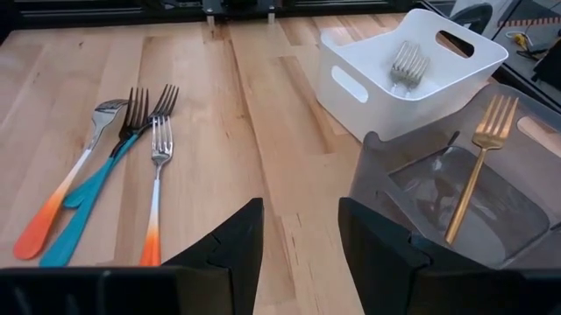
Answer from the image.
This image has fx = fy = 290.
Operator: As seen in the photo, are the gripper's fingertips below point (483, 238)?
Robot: no
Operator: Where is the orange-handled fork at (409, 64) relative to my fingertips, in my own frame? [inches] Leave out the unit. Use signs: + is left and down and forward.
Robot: [-6.8, -1.6, 12.5]
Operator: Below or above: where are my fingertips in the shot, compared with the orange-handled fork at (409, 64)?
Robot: below
